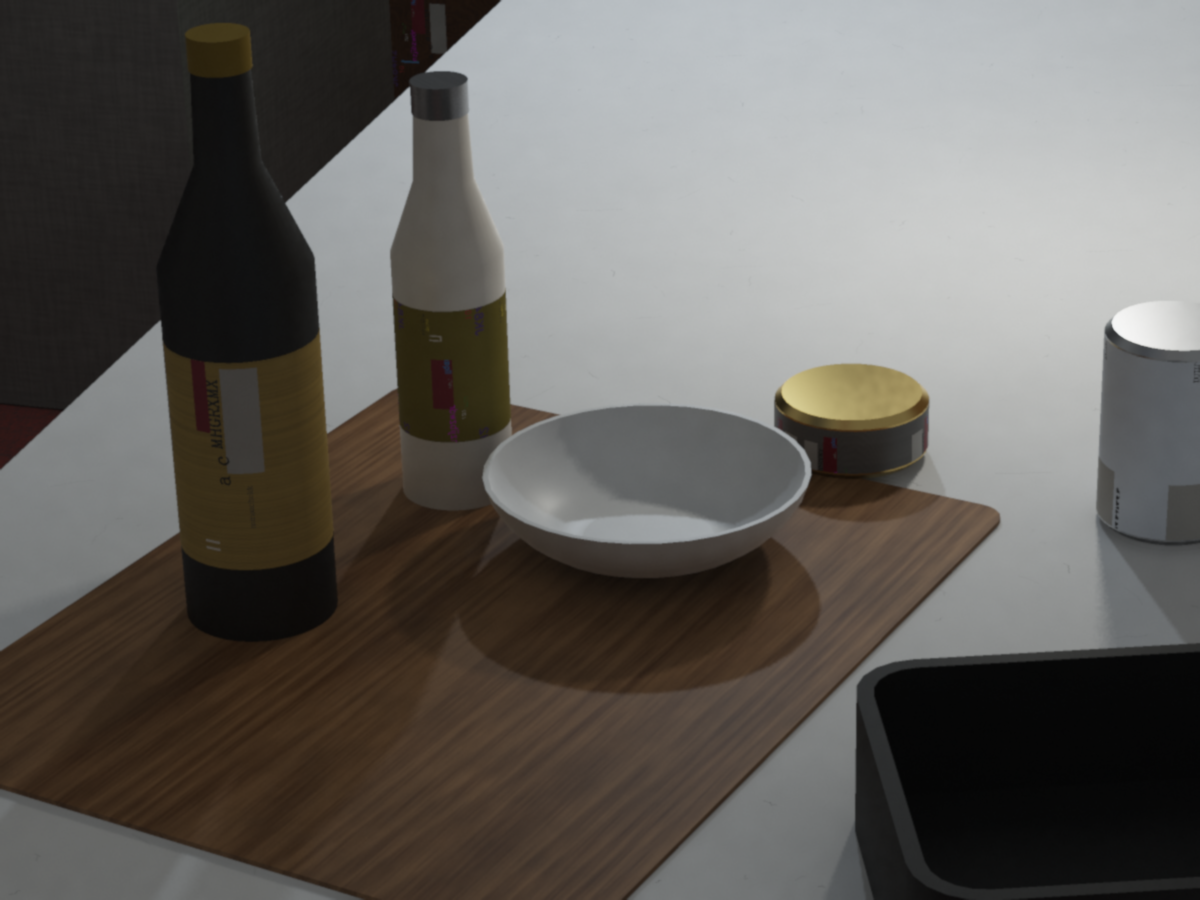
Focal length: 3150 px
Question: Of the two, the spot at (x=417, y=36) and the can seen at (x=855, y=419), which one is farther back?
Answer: spot at (x=417, y=36)

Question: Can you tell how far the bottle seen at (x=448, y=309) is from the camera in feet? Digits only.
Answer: 5.4

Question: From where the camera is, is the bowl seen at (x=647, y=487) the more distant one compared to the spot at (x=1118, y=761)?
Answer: yes

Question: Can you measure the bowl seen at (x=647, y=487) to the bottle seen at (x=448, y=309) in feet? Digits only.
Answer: 0.5

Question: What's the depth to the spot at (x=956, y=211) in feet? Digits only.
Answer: 6.8

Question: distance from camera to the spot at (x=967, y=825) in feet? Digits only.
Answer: 4.5

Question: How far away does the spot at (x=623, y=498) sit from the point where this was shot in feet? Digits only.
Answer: 5.5

